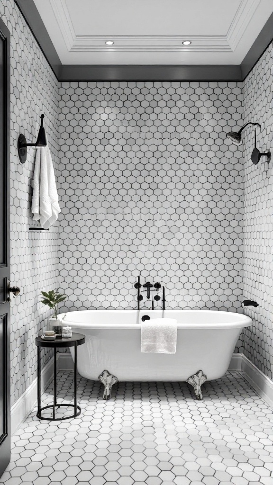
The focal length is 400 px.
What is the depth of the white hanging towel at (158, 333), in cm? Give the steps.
Opposite edges: (162, 317), (162, 353)
Physical span ≈ 27.9 cm
Apparent span = 353 − 317 = 36 px
Distance from the camera = focal length × physical span ÷ apparent span = 400 × 27.9 ÷ 36 = 310.0 cm
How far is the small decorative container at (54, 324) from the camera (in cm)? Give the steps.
Opposite edges: (54, 317), (54, 331)
Physical span ≈ 10.5 cm
Apparent span = 331 − 317 = 14 px
Distance from the camera = focal length × physical span ÷ apparent span = 400 × 10.5 ÷ 14 = 300.0 cm
